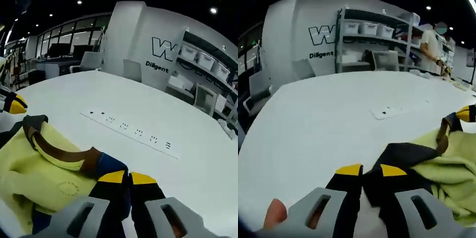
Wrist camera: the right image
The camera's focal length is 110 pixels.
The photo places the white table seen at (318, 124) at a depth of 25.4 centimeters.
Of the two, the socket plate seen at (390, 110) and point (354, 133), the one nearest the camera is point (354, 133).
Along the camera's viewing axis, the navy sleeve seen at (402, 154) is 14.0 centimeters out.
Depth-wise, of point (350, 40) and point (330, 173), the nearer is point (330, 173).
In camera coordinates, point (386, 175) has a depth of 7.9 centimeters.
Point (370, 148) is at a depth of 19.0 centimeters.
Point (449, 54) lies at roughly 246.8 centimeters from the camera.
